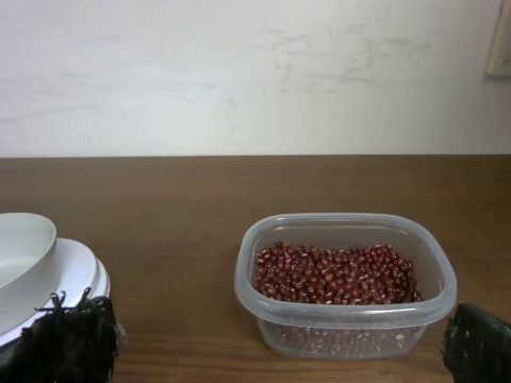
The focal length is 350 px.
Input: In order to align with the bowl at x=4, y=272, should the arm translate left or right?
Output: The answer is left.
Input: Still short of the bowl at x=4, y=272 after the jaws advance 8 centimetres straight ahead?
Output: yep
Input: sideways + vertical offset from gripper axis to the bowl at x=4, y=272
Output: It's 25.1 centimetres to the left and 12.1 centimetres down.
